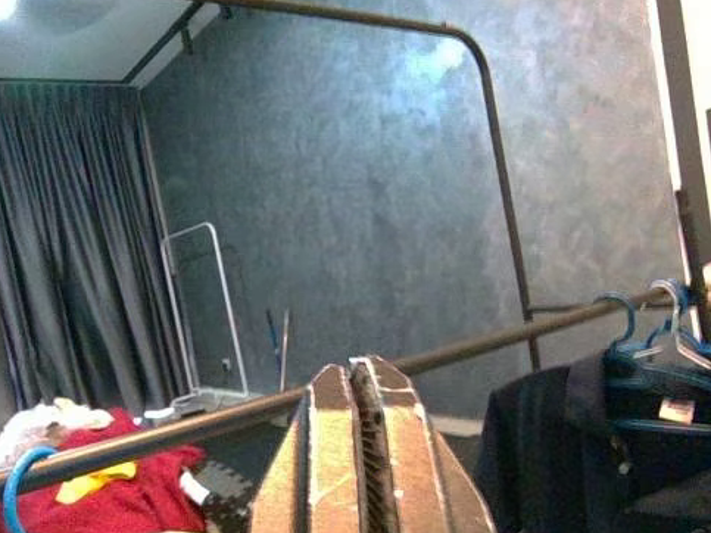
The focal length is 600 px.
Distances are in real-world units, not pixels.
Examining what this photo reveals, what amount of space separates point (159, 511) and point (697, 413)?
1.046m

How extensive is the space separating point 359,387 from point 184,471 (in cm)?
137.3

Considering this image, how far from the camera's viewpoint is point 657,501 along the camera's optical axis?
65.7 cm

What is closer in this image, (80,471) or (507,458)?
(80,471)

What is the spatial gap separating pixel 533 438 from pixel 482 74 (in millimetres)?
642

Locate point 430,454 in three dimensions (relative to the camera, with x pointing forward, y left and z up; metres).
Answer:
(0.081, -0.010, -0.026)

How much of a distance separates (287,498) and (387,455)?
0.050ft

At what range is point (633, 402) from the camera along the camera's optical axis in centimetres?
70.1

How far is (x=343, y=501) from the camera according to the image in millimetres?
71

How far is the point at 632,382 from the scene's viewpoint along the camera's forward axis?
69.1cm

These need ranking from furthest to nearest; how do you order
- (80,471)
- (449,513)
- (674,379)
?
(674,379) → (80,471) → (449,513)

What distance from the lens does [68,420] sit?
5.276 feet

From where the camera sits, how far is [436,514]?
71 mm

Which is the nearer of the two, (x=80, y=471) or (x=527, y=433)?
(x=80, y=471)

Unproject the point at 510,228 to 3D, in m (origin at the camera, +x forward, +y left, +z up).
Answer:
(1.059, -0.265, 0.064)

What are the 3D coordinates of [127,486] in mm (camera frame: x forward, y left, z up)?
(1302, 521, -502)

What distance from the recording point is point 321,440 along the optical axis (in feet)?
0.262

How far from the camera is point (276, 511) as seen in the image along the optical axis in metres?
0.070

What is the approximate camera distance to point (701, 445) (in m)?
0.660

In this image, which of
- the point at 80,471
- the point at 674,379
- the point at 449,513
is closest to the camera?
the point at 449,513

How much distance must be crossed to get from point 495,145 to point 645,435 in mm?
561

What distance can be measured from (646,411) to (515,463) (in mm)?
158
